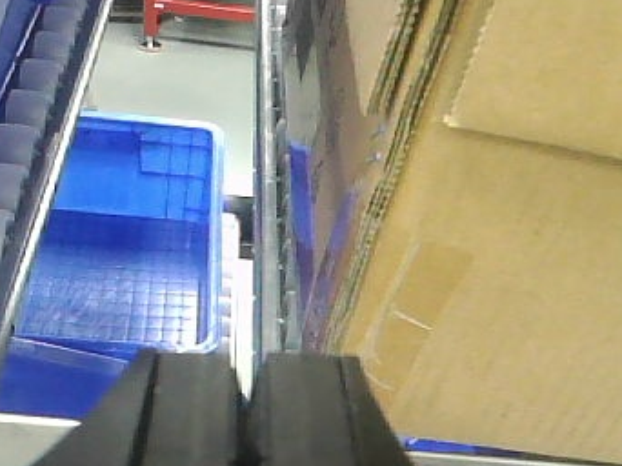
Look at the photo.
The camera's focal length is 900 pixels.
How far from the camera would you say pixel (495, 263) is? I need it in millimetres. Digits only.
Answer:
265
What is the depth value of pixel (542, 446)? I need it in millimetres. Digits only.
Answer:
325
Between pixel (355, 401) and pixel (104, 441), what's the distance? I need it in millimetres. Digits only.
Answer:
29
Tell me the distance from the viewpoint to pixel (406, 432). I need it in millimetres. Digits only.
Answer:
314
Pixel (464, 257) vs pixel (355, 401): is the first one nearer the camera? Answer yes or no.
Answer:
No
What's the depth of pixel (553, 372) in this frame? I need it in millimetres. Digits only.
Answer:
299
